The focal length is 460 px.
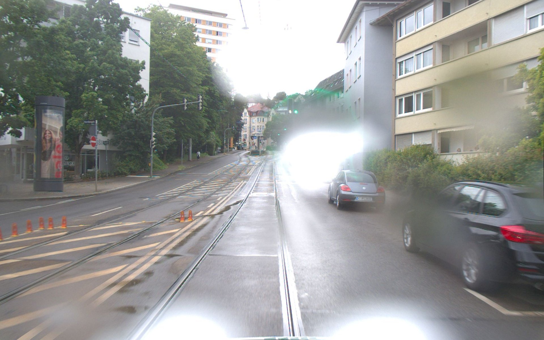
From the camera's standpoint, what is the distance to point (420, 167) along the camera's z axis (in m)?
21.0

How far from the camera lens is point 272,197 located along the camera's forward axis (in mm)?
21784

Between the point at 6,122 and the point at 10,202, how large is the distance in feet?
17.0

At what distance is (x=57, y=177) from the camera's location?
2430cm

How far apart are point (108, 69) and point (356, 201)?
22.2m

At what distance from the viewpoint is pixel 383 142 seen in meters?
36.8

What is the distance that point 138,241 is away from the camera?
9.58 metres

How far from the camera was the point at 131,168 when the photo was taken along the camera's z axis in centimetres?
3952

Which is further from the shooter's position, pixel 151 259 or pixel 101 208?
pixel 101 208

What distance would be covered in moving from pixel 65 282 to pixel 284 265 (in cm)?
314

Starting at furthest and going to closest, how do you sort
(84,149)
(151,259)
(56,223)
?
(84,149), (56,223), (151,259)

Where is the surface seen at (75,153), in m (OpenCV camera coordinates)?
(-18.36, -1.24, 41.84)

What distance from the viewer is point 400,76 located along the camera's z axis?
34.1m

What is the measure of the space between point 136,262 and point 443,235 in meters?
4.95

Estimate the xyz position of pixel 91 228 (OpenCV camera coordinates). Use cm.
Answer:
(-471, 149, 1166)

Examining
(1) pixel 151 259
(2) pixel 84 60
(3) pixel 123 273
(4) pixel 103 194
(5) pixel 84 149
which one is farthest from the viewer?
(5) pixel 84 149

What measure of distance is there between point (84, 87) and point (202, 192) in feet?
53.4

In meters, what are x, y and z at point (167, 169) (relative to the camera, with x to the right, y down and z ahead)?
(-11.41, 0.20, 47.72)

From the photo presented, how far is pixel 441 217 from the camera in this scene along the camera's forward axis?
7496mm

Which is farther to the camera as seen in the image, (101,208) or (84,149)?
(84,149)

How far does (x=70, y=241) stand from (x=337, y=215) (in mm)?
8460

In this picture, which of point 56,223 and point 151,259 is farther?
point 56,223

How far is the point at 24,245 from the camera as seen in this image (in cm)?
900
